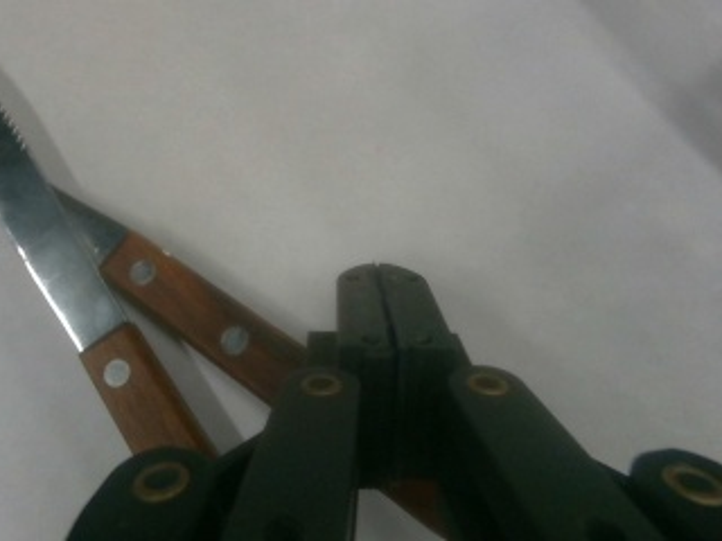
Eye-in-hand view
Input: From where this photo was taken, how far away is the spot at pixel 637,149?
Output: 4.9 in
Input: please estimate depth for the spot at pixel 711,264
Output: 4.7 in
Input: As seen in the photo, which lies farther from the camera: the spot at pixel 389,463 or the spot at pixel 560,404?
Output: the spot at pixel 560,404
